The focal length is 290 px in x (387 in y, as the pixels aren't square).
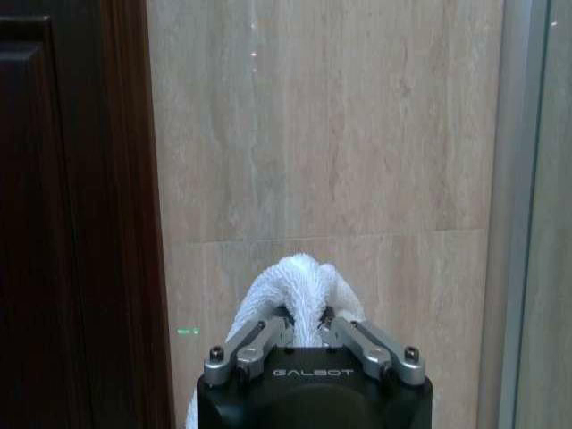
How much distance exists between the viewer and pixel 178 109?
0.352 metres

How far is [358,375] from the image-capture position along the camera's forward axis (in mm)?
129

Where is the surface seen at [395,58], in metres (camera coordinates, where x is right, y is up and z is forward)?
(0.134, 0.150, 0.363)

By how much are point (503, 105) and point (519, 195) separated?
87mm

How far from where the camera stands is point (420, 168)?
37.6cm

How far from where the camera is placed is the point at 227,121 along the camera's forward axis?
35.6 cm

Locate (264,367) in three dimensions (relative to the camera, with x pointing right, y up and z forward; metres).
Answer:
(-0.011, -0.051, 0.133)

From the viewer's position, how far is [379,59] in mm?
362

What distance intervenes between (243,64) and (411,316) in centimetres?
32.8

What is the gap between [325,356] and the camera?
0.141 meters

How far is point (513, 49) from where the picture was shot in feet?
1.150

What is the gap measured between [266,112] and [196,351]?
0.247m

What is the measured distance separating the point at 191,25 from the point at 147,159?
0.433 feet

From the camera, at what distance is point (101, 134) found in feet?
1.095

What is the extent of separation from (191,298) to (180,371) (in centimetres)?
7.6

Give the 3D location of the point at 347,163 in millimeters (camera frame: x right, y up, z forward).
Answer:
(74, 53, 370)

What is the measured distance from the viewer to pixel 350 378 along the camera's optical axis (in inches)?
5.00
